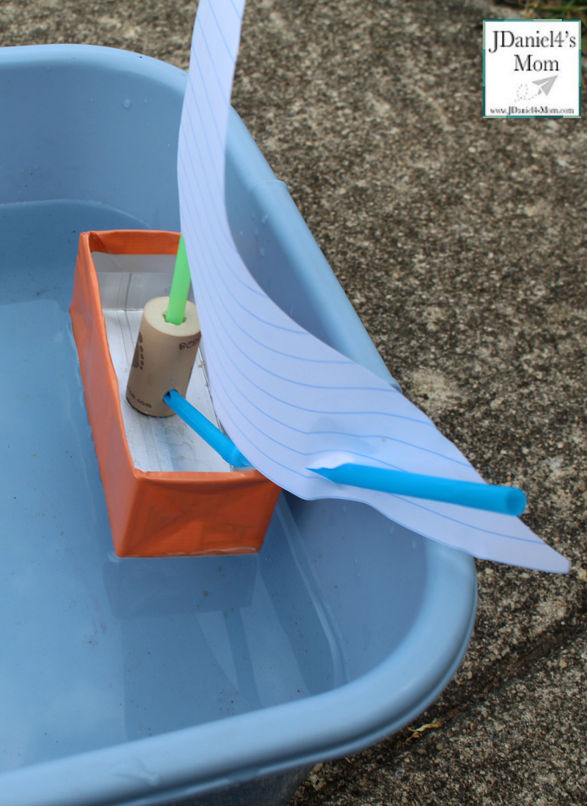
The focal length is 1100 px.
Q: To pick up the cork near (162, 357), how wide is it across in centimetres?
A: 2.3 cm
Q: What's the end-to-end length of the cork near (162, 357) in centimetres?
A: 4.6 cm
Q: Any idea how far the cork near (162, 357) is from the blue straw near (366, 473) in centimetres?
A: 11.8 cm
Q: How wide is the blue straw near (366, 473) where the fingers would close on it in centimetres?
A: 0.6 cm
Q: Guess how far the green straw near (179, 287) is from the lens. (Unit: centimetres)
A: 40.7 cm
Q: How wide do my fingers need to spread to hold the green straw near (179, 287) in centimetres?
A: 0.7 cm
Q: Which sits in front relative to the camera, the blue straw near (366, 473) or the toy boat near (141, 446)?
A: the blue straw
